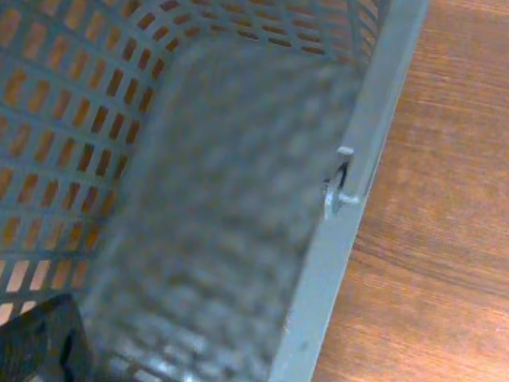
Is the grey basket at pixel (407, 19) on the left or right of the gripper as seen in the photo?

right

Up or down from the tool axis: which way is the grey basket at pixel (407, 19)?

up

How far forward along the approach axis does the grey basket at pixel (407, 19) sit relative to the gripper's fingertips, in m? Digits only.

0.134

